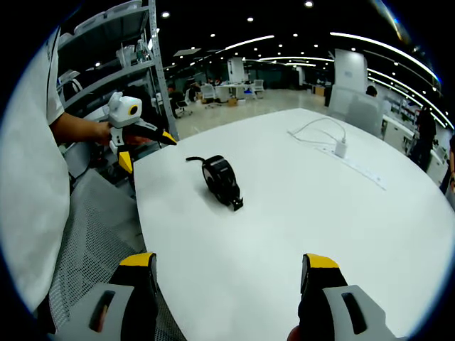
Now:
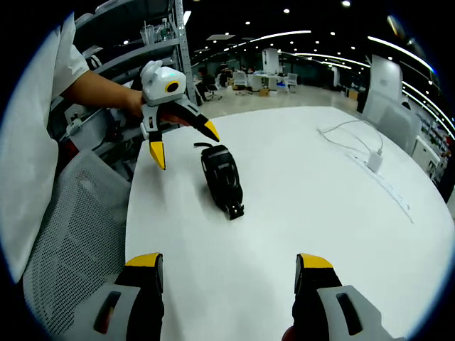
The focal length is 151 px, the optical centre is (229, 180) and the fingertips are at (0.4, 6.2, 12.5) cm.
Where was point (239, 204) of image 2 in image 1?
[238, 198]
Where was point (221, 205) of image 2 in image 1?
[224, 201]
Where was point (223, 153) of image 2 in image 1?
[222, 160]
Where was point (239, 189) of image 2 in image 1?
[237, 186]
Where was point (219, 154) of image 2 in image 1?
[219, 162]
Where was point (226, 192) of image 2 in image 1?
[227, 190]
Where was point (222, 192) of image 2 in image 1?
[224, 191]
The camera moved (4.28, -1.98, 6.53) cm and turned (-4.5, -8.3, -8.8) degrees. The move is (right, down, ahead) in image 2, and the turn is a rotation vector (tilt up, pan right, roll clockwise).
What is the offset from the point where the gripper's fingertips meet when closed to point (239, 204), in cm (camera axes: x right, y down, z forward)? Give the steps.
Match in image 1: (238, 198)
Lens distortion: small
Without the rotation = (238, 198) rotated by (4.5, 8.3, 8.8) degrees = (258, 189)
Parallax in x = 258 - 239 = 19 px
Pixels from centre = 258 - 229 = 29 px
Depth = (focal length * move right - pixels from centre * move ahead) / parallax = (151 * 4.28 - 29 * 6.53) / 19 = (646.28 - 189.37) / 19 = 456.91 / 19 = 24.0 cm
Right of the camera = (x - centre x) * depth / focal length = (239 - 229) * 24.0 / 151 = 1.6 cm
Down from the camera = (y - centre y) * depth / focal length = (204 - 180) * 24.0 / 151 = 3.8 cm
Offset = (right, down, depth) - fingertips = (1.6, 3.8, 24.0) - (0.4, 6.2, 12.5) = (1.2, -2.4, 11.5) cm
If I closed now, would that point be between the fingertips? no
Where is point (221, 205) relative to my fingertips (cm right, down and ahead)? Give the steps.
Match in image 1: (224, 201)
Lens distortion: small
Without the rotation = (224, 201) rotated by (4.5, 8.3, 8.8) degrees = (244, 190)
Parallax in x = 244 - 221 = 23 px
Pixels from centre = 244 - 229 = 15 px
Depth = (focal length * move right - pixels from centre * move ahead) / parallax = (151 * 4.28 - 15 * 6.53) / 23 = (646.28 - 97.95) / 23 = 548.33 / 23 = 23.8 cm
Right of the camera = (x - centre x) * depth / focal length = (221 - 229) * 23.8 / 151 = -1.3 cm
Down from the camera = (y - centre y) * depth / focal length = (205 - 180) * 23.8 / 151 = 3.9 cm
Offset = (right, down, depth) - fingertips = (-1.3, 3.9, 23.8) - (0.4, 6.2, 12.5) = (-1.7, -2.3, 11.3) cm
If I closed now, would that point be between the fingertips? no
